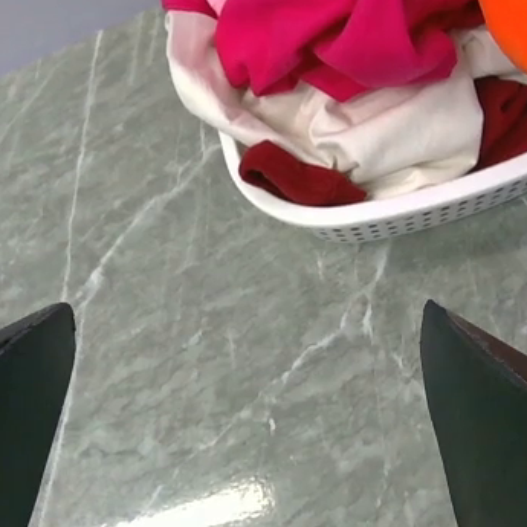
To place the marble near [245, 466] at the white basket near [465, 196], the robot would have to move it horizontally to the right in the image.
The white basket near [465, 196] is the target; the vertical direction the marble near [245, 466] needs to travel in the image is up.
